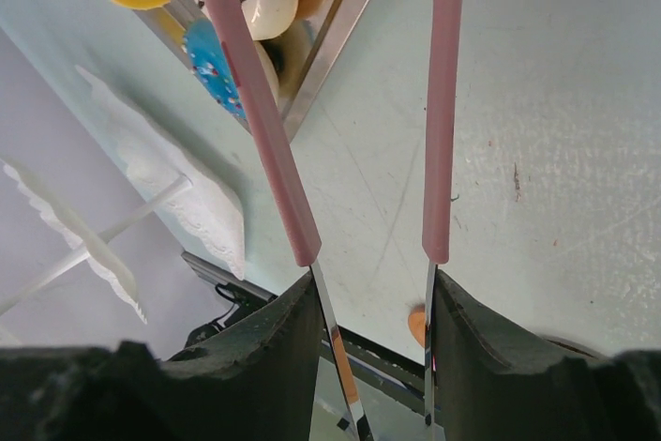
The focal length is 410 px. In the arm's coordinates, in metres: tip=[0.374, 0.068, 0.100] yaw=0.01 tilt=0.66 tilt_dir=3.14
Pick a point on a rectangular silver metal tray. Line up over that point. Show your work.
Rectangular silver metal tray: at (307, 46)
Where the gripper would land: (493, 144)
Error right in the picture ≈ -0.117 m
Error up in the picture ≈ 0.017 m
Picture right, in the arm's axes = (cos(yaw), sin(yaw)) = (cos(0.01), sin(0.01)) = (1.000, 0.010)
Picture up, in the arm's axes = (-sin(yaw), cos(yaw)) = (-0.010, 1.000)
Move = error right × picture right + error up × picture up = -0.117 × (1.000, 0.010) + 0.017 × (-0.010, 1.000) = (-0.117, 0.016) m
New position = tip + move = (0.374, 0.068) + (-0.117, 0.016) = (0.257, 0.084) m
Distance to move = √((-0.117)² + 0.016²) = 0.118 m
Lined up to begin with (within 0.02 m)? 0.118 ≥ 0.02, so no
